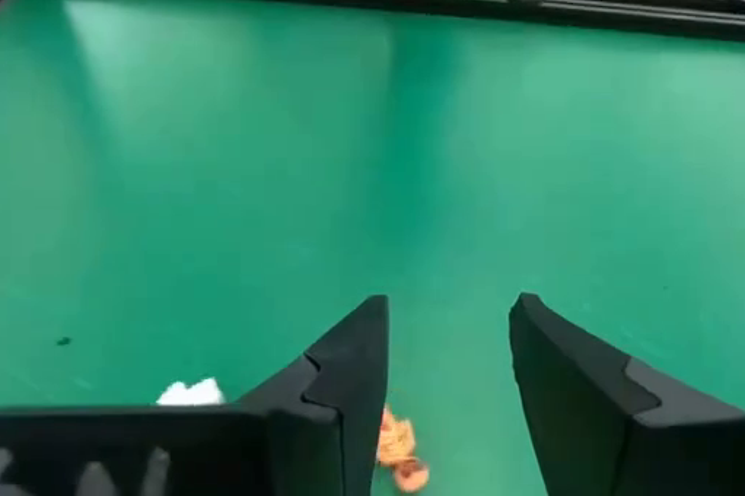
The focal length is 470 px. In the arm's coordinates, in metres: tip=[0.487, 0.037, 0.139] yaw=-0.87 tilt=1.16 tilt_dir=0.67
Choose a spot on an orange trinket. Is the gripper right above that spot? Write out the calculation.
Orange trinket: at (398, 452)
Where the gripper would land: (415, 474)
Gap right in the image ~ -0.007 m
Gap up in the image ~ 0.006 m
Image right, in the arm's axes = (cos(yaw), sin(yaw)) = (cos(-0.87), sin(-0.87)) = (0.645, -0.764)
Image up, in the arm's axes = (-sin(yaw), cos(yaw)) = (0.764, 0.645)
Move = gap right * image right + gap up * image up = -0.007 * (0.645, -0.764) + 0.006 * (0.764, 0.645) = (0.000, 0.009) m
New position = tip + move = (0.487, 0.037) + (0.000, 0.009) = (0.487, 0.046) m
Length of the move = sqrt(0.000**2 + 0.009**2) = 0.009 m
Lined up (within 0.02 m)? 0.009 < 0.02, so yes
